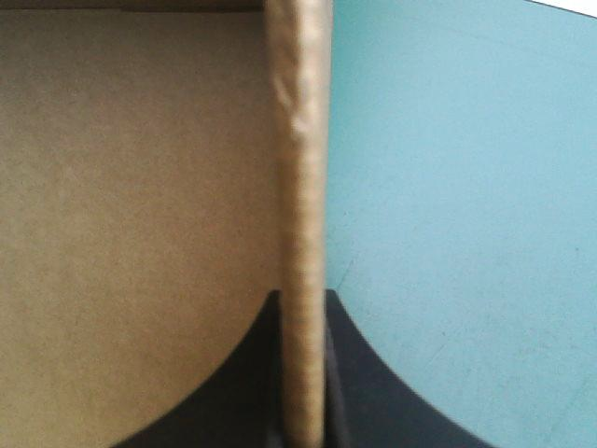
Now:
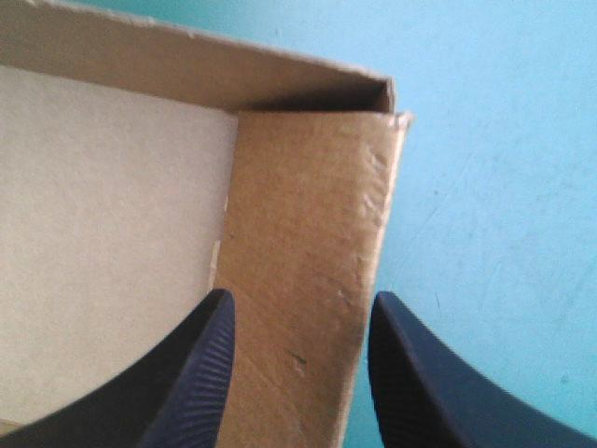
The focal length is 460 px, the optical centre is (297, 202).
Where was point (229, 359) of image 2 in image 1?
on the gripper
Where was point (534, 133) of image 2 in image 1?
[526, 300]
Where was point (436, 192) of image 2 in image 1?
[453, 330]
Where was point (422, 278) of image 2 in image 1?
[439, 395]
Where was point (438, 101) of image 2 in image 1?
[458, 266]
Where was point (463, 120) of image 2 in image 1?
[475, 282]
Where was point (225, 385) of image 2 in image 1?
on the gripper
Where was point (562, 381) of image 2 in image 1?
out of view
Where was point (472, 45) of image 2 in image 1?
[483, 234]
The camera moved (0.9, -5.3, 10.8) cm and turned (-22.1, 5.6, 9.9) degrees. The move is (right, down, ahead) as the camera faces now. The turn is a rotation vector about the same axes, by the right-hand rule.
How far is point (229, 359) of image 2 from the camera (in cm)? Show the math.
In image 1: it moves with the camera, so can't triangulate
Estimated depth ≈ 11.4 cm
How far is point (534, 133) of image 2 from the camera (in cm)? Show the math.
In image 1: (526, 300)
Lens distortion: small
Corrected for the turn = (526, 300) rotated by (22.1, -5.6, -9.9) degrees = (472, 85)
Disparity in x = 472 - 534 = -62 px
Pixels from centre = 472 - 297 = 175 px
Depth = (focal length × move right - pixels from centre × move ahead) / disparity = (460 × 0.9 - 175 × 10.8) / (-62) = (414 - 1890) / (-62) = -1476 / (-62) = 23.8 cm
